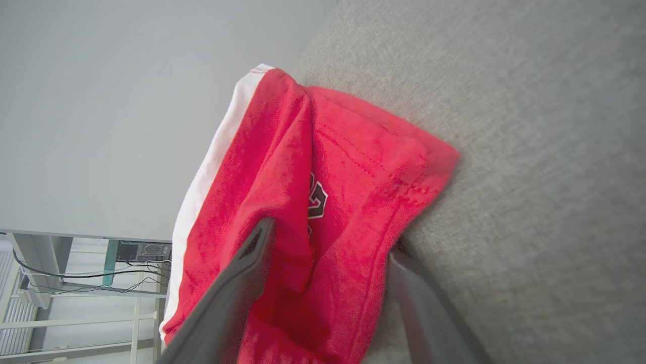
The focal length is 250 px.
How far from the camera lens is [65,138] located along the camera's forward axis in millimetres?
523

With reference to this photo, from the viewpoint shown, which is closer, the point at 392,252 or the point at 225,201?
the point at 392,252

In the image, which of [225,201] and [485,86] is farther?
[225,201]

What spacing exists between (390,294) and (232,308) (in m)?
0.054

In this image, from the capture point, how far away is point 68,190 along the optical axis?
2.087 ft

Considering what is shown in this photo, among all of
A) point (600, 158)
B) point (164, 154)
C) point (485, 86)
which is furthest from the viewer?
point (164, 154)

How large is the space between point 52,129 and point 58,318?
1671mm

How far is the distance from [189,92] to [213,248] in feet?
1.520

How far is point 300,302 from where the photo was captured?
4.62 inches

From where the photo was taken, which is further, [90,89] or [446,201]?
[90,89]

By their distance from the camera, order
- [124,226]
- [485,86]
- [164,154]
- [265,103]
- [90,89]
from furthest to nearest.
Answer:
1. [124,226]
2. [164,154]
3. [90,89]
4. [265,103]
5. [485,86]

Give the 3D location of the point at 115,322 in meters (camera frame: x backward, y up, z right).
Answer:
(-1.601, -0.796, -1.388)

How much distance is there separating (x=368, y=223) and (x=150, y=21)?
509 millimetres

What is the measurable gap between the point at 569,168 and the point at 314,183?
0.095m

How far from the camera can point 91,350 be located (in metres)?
1.483

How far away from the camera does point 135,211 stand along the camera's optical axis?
78.2 cm

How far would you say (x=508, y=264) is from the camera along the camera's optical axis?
0.061 meters

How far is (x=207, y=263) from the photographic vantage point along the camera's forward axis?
0.162 m

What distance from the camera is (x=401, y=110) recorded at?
0.097 m

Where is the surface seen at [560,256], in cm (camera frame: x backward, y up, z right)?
(-5.3, -1.2, 5.3)

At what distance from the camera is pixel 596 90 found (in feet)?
0.170

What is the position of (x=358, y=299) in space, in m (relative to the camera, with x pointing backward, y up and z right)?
(-0.096, -0.037, 0.014)

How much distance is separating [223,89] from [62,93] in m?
0.297
